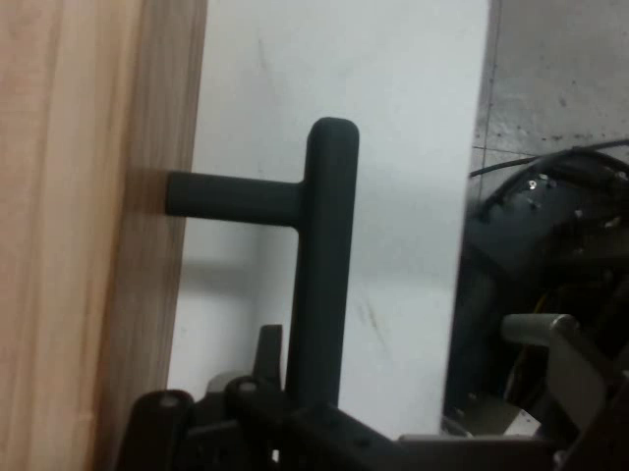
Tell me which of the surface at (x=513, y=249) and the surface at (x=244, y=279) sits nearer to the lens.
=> the surface at (x=244, y=279)
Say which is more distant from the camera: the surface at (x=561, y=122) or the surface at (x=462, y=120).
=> the surface at (x=561, y=122)
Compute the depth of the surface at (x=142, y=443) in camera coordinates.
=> 10.5 centimetres
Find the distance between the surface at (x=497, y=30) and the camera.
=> 87.7 centimetres
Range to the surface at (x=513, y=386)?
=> 64.6 centimetres
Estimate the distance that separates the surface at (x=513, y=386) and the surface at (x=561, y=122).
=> 43.0 centimetres
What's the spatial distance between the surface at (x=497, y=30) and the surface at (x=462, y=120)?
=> 69.2 centimetres
